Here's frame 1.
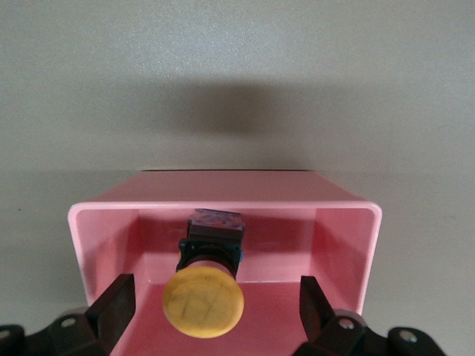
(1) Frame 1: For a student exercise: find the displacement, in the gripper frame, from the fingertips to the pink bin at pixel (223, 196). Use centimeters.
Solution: right: 0.3 centimeters / up: 5.4 centimeters / back: 1.9 centimeters
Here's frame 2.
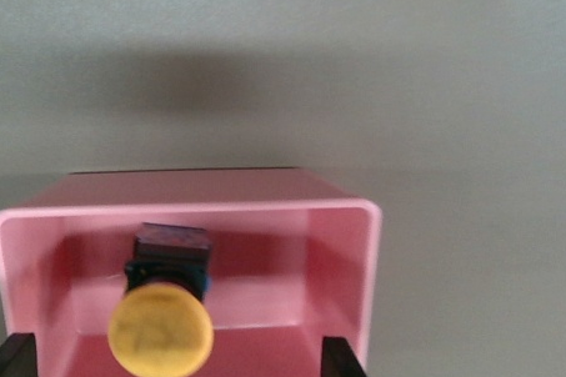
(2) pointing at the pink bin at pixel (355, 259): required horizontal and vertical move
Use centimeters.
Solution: right: 6.9 centimeters / up: 2.0 centimeters
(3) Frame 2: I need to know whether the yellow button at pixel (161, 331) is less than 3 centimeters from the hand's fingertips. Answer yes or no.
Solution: yes
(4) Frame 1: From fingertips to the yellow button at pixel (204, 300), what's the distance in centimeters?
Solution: 3.5 centimeters
